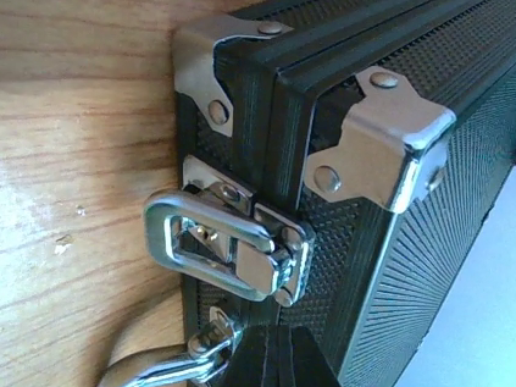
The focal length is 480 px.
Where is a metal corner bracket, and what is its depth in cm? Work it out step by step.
Location: (387, 159)
Edges: (357, 197), (418, 94)
Size in the image = √((418 - 357)² + (197 - 94)²) = 120 px
Physical size ≈ 2.3 cm
Depth = focal length × physical size / size in the image = 480 × 2.3 / 120 = 9.2 cm
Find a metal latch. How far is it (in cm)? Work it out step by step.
Location: (254, 252)
Edges: (151, 195), (305, 283)
Size in the image = √((305 - 151)² + (283 - 195)²) = 177 px
Physical size ≈ 4.1 cm
Depth = focal length × physical size / size in the image = 480 × 4.1 / 177 = 11.1 cm
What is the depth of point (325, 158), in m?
0.095
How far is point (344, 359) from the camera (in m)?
0.122
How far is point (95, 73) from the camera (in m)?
0.099
